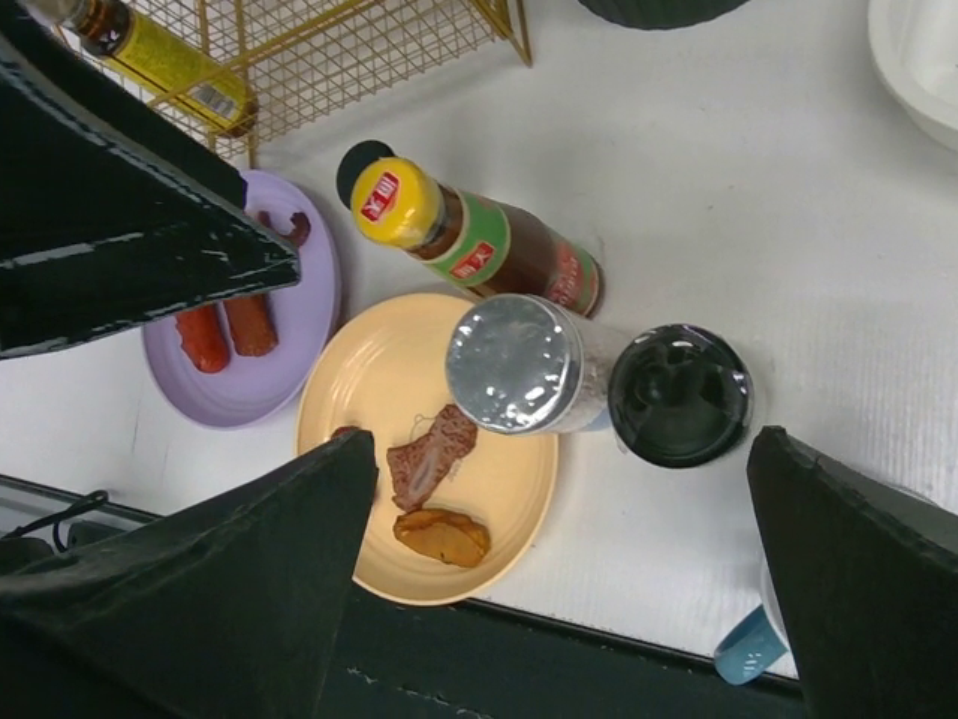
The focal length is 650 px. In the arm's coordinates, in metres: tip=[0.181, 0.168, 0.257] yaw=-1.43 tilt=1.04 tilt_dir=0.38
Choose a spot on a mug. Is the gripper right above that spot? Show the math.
Mug: pixel (753, 644)
Going straight down, the gripper lands at: (680, 440)
Error right in the picture ≈ 0.024 m
Error up in the picture ≈ -0.087 m
Picture right, in the arm's axes = (cos(yaw), sin(yaw)) = (cos(-1.43), sin(-1.43)) = (0.140, -0.990)
Picture up, in the arm's axes = (-sin(yaw), cos(yaw)) = (0.990, 0.140)
Move = error right × picture right + error up × picture up = 0.024 × (0.140, -0.990) + (-0.087) × (0.990, 0.140) = (-0.083, -0.036) m
New position = tip + move = (0.181, 0.168) + (-0.083, -0.036) = (0.098, 0.132) m
Length of the move = √((-0.083)² + (-0.036)²) = 0.090 m
Lined up (within 0.02 m)? 0.090 ≥ 0.02, so no
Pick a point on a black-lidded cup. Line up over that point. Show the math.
Black-lidded cup: pixel (683, 388)
Going straight down, the gripper lands at: (680, 440)
Error right in the picture ≈ 0.002 m
Error up in the picture ≈ 0.022 m
Picture right, in the arm's axes = (cos(yaw), sin(yaw)) = (cos(-1.43), sin(-1.43)) = (0.140, -0.990)
Picture up, in the arm's axes = (-sin(yaw), cos(yaw)) = (0.990, 0.140)
Move = error right × picture right + error up × picture up = 0.002 × (0.140, -0.990) + 0.022 × (0.990, 0.140) = (0.022, 0.001) m
New position = tip + move = (0.181, 0.168) + (0.022, 0.001) = (0.203, 0.169) m
Length of the move = √(0.022² + 0.001²) = 0.022 m
Lined up before moving (within 0.02 m)? 0.022 ≥ 0.02, so no
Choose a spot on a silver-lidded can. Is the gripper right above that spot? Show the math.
Silver-lidded can: pixel (532, 355)
Going straight down, the gripper lands at: (680, 440)
Error right in the picture ≈ -0.051 m
Error up in the picture ≈ 0.033 m
Picture right, in the arm's axes = (cos(yaw), sin(yaw)) = (cos(-1.43), sin(-1.43)) = (0.140, -0.990)
Picture up, in the arm's axes = (-sin(yaw), cos(yaw)) = (0.990, 0.140)
Move = error right × picture right + error up × picture up = -0.051 × (0.140, -0.990) + 0.033 × (0.990, 0.140) = (0.026, 0.055) m
New position = tip + move = (0.181, 0.168) + (0.026, 0.055) = (0.207, 0.223) m
Length of the move = √(0.026² + 0.055²) = 0.061 m
Lined up (within 0.02 m)? 0.061 ≥ 0.02, so no
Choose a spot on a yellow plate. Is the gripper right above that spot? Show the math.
Yellow plate: pixel (377, 381)
Going straight down, the gripper lands at: (680, 440)
Error right in the picture ≈ -0.238 m
Error up in the picture ≈ 0.041 m
Picture right, in the arm's axes = (cos(yaw), sin(yaw)) = (cos(-1.43), sin(-1.43)) = (0.140, -0.990)
Picture up, in the arm's axes = (-sin(yaw), cos(yaw)) = (0.990, 0.140)
Move = error right × picture right + error up × picture up = -0.238 × (0.140, -0.990) + 0.041 × (0.990, 0.140) = (0.007, 0.241) m
New position = tip + move = (0.181, 0.168) + (0.007, 0.241) = (0.188, 0.409) m
Length of the move = √(0.007² + 0.241²) = 0.241 m
Lined up (within 0.02 m)? 0.241 ≥ 0.02, so no
